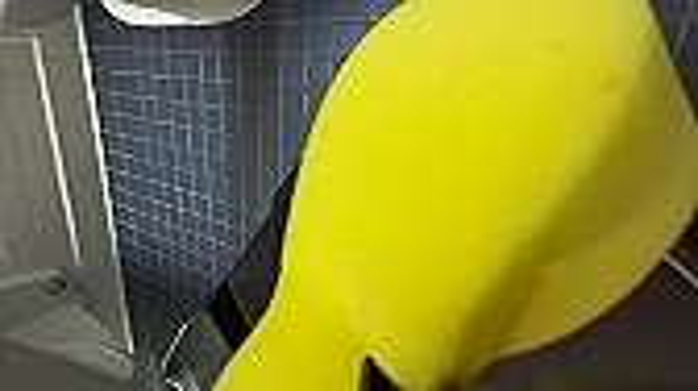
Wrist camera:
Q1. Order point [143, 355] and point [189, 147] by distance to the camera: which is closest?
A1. point [189, 147]

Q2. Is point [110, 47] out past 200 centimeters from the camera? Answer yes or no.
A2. no

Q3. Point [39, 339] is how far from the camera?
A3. ~88.9 centimeters

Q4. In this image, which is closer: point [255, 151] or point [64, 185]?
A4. point [255, 151]

